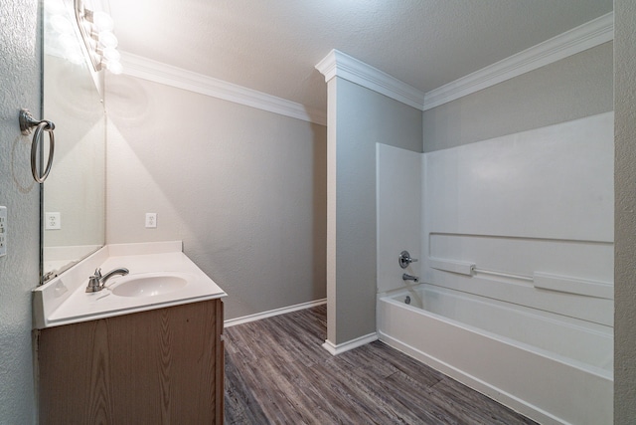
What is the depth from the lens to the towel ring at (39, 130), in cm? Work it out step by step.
Edges: (23, 108), (43, 183)
Actual size across the line of sight ≈ 23.1 cm
Size in the image = √((43 − 23)² + (183 − 108)²) = 78 px
Focal length ≈ 240 px
Depth = focal length × actual size ÷ size in the image = 240 × 23.1 ÷ 78 = 71.1 cm
